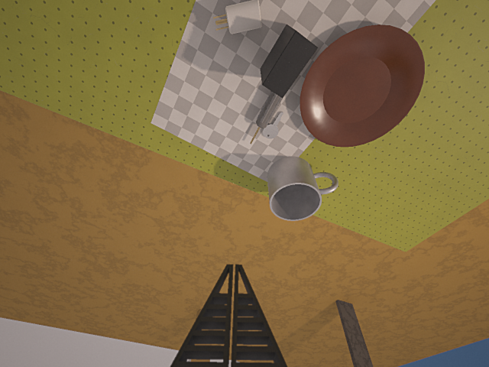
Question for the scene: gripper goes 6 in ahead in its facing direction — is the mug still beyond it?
Yes.
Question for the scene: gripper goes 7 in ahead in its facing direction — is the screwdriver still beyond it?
Yes.
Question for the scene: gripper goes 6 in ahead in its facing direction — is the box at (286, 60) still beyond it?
Yes.
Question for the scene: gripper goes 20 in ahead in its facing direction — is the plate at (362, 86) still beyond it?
No.
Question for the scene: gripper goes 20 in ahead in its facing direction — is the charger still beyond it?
No.
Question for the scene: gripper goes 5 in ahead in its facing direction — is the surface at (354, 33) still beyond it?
Yes.
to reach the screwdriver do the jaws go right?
Yes.
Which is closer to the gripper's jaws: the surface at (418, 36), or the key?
The key.
